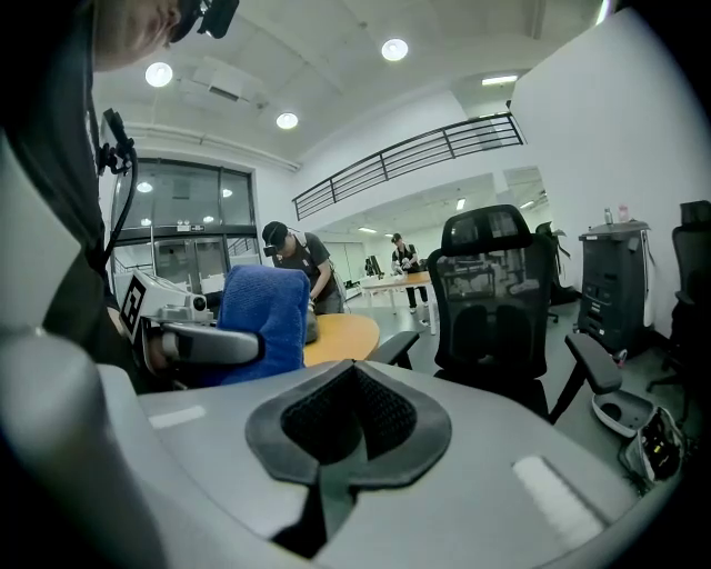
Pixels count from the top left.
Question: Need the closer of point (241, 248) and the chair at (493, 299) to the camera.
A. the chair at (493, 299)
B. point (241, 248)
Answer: A

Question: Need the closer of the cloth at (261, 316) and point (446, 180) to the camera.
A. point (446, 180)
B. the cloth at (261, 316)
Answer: B

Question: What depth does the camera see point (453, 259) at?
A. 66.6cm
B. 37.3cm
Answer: A

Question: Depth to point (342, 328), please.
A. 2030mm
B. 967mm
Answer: B

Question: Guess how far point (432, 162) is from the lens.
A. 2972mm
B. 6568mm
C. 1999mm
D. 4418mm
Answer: A

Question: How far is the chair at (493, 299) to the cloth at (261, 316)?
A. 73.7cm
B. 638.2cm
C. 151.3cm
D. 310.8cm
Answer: A

